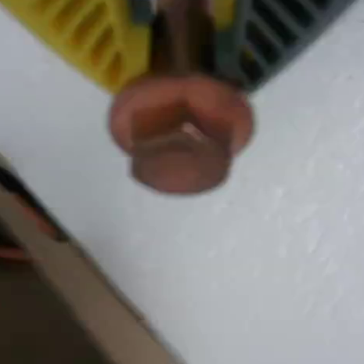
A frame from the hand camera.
* **Euclidean distance the surface at (44, 318) to the surface at (9, 311):** 25 mm.
* **range to the surface at (9, 311):** 262 mm.
* **distance from the surface at (261, 148) to the surface at (29, 315):** 223 mm.
* **the surface at (45, 328) z distance from camera:** 267 mm.
* **the surface at (29, 315) z-depth:** 265 mm.
* **the surface at (45, 328)–the surface at (44, 343) distance:** 10 mm.
